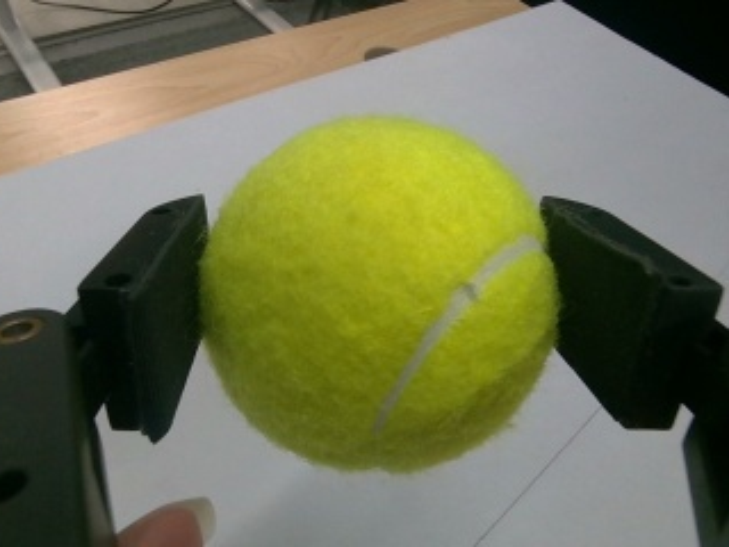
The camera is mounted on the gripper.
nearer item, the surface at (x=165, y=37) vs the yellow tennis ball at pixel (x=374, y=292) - the yellow tennis ball at pixel (x=374, y=292)
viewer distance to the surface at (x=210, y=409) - 21.2 centimetres
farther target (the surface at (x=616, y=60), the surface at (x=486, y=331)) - the surface at (x=616, y=60)
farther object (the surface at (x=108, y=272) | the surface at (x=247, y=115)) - the surface at (x=247, y=115)
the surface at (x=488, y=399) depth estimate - 8.6 centimetres
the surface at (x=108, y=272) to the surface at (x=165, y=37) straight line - 186.6 centimetres
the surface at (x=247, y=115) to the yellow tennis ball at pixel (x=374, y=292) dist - 30.5 centimetres
